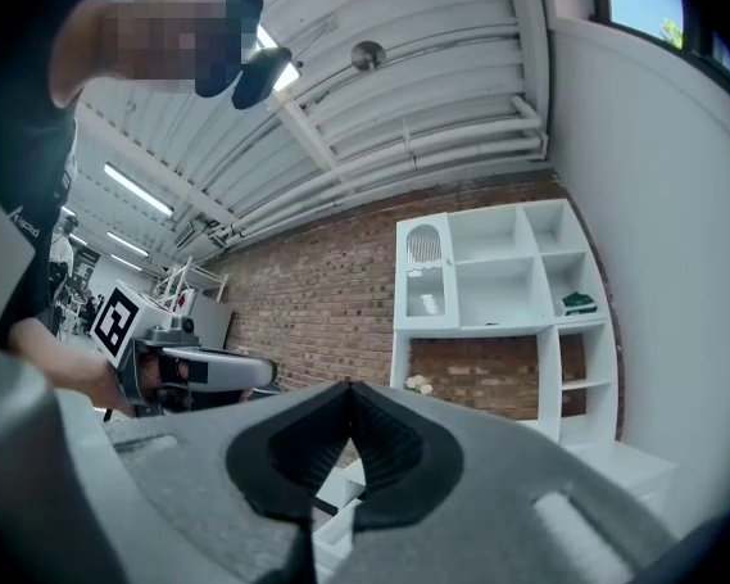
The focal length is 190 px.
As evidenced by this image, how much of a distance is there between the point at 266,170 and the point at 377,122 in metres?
1.388

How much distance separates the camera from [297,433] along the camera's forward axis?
65 mm

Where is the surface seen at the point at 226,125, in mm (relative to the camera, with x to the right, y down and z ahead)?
(-1402, -1700, 1299)

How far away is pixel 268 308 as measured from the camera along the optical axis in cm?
193.2

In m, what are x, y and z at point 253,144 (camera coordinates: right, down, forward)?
(-1.179, -1.571, 1.552)

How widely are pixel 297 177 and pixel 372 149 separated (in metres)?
0.954

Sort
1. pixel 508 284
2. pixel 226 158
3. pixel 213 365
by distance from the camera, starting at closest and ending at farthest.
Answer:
1. pixel 213 365
2. pixel 508 284
3. pixel 226 158

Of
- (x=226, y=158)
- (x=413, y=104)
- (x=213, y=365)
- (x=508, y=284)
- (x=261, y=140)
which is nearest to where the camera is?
(x=213, y=365)

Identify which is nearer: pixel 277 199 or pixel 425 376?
pixel 425 376

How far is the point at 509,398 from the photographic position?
0.848 m

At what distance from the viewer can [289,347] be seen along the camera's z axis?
1632 millimetres

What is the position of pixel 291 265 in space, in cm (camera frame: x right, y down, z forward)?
(-79.8, -29.2, 201.3)

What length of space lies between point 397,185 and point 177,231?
4.583m

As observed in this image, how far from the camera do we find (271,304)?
193.8 centimetres

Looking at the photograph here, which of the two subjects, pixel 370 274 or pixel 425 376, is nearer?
pixel 425 376

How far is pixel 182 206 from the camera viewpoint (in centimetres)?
235.7

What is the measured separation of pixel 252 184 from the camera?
205.7 centimetres

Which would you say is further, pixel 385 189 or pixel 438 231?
pixel 385 189

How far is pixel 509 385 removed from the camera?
873 mm

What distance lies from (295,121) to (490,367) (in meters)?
2.230

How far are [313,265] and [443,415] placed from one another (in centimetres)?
189.5

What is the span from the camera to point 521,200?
1172mm

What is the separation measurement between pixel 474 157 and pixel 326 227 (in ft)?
5.073
